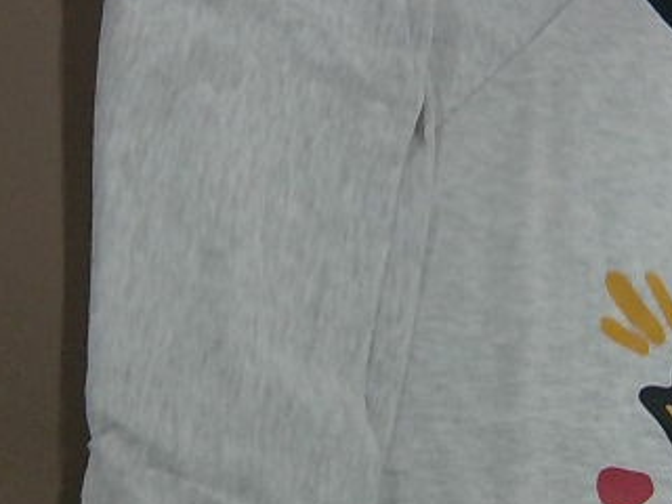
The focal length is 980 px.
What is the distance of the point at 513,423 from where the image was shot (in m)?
0.312

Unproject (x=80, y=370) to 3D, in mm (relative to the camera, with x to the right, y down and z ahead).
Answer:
(-69, 32, 271)

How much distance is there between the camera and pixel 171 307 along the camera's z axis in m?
0.279

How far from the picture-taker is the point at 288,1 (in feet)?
1.083

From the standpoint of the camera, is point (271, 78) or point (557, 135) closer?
point (271, 78)

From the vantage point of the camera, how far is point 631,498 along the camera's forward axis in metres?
0.320

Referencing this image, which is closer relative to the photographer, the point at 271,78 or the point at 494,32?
the point at 271,78

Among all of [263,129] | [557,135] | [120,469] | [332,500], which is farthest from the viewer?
[557,135]

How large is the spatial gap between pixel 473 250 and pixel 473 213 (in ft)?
0.045

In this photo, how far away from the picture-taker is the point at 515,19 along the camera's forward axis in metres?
0.366

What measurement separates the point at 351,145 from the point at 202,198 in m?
0.056

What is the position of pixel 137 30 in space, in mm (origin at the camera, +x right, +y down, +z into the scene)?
(-59, -67, 300)

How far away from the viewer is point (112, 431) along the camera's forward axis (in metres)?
0.260

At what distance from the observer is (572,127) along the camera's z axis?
0.361m

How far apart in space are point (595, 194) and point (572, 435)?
92 mm

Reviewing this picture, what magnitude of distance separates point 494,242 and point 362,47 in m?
0.081

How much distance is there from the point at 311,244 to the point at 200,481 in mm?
80

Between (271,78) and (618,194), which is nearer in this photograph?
(271,78)

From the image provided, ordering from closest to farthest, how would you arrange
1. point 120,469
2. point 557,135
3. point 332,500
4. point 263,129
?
point 120,469 → point 332,500 → point 263,129 → point 557,135

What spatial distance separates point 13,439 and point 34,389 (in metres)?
0.014

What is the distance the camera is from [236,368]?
280mm

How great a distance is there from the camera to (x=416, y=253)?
0.318 meters

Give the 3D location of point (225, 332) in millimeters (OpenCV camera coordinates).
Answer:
(-31, 23, 283)
